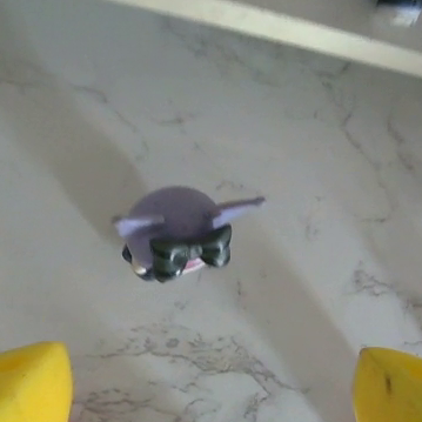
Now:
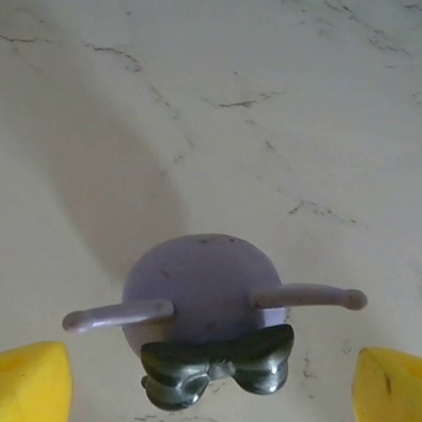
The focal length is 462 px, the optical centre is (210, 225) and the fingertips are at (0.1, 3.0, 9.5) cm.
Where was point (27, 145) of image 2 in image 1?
[36, 152]
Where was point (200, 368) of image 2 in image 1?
[182, 248]
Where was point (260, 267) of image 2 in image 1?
[207, 200]
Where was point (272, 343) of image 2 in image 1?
[219, 233]
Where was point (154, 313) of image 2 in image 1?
[154, 219]
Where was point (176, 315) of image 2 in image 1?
[166, 222]
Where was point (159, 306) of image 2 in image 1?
[154, 217]
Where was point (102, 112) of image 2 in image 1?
[85, 129]
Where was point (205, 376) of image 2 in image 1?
[185, 255]
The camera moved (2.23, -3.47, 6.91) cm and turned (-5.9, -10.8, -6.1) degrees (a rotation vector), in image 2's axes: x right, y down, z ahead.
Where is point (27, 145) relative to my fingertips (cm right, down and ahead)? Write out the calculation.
Same point in image 1: (36, 152)
Lens distortion: small
Corrected for the turn = (36, 152) rotated by (5.9, 10.8, 6.1) degrees = (138, 94)
Shift in x = 138 - 27 = 111 px
Pixels from centre = 138 - 210 = -72 px
Depth = (focal length * move right - pixels from centre * move ahead) / shift = (462 * 2.23 - (-72) * 6.91) / 111 = (1030.26 - (-497.52)) / 111 = 1527.78 / 111 = 13.8 cm
Right of the camera = (x - centre x) * depth / focal length = (27 - 210) * 13.8 / 462 = -5.5 cm
Down from the camera = (y - centre y) * depth / focal length = (145 - 225) * 13.8 / 462 = -2.4 cm
Offset = (right, down, depth) - fingertips = (-5.5, -2.4, 13.8) - (0.1, 3.0, 9.5) = (-5.6, -5.4, 4.3) cm
Between the fingers? no
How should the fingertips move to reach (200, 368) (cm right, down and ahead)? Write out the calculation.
Same point in image 1: (182, 248)
Lens distortion: small
Corrected for the turn = (182, 248) rotated by (5.9, 10.8, 6.1) degrees = (270, 202)
Shift in y = 202 - 368 = -166 px
Pixels from centre = 202 - 225 = -23 px
Depth = (focal length * move down - pixels from centre * move ahead) / shift = (462 * (-3.47) - (-23) * 6.91) / (-166) = (-1603.14 - (-158.93)) / (-166) = -1444.21 / (-166) = 8.7 cm
Right of the camera = (x - centre x) * depth / focal length = (200 - 210) * 8.7 / 462 = -0.2 cm
Down from the camera = (y - centre y) * depth / focal length = (368 - 225) * 8.7 / 462 = 2.7 cm
Offset = (right, down, depth) - fingertips = (-0.2, 2.7, 8.7) - (0.1, 3.0, 9.5) = (-0.3, -0.3, -0.8) cm
Between the fingers? yes
